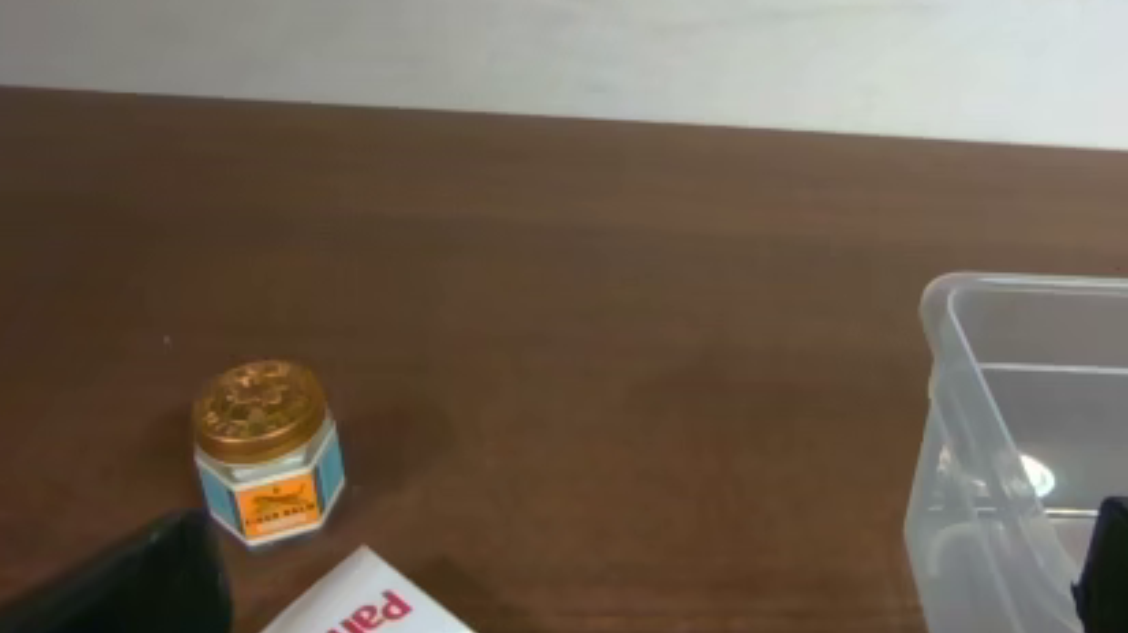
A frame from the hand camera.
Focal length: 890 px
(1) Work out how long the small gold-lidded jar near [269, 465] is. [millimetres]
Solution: 58 millimetres.
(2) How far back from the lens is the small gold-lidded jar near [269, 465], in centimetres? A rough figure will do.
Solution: 27 centimetres.
